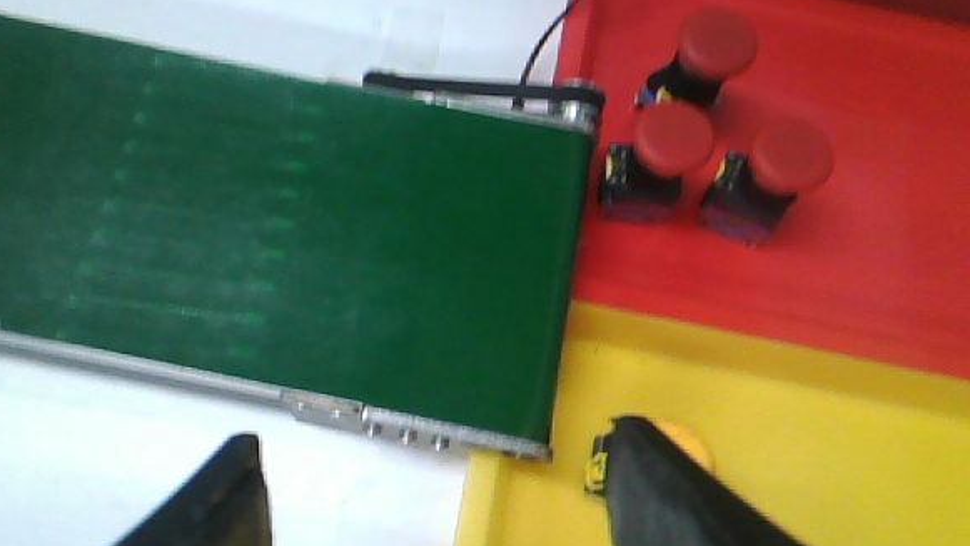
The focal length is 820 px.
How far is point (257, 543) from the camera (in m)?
0.103
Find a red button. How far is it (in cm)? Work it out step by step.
Pixel: (675, 134)
Opposite edges: (635, 139), (712, 139)
Apparent size = 712 - 635 = 77 px
Real size: about 3.5 cm
Distance = focal length * real size / apparent size = 820 * 3.5 / 77 = 37.3 cm
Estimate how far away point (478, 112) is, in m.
0.377
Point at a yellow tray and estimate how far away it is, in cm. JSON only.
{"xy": [848, 449], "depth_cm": 40.7}
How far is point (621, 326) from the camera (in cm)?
40.3
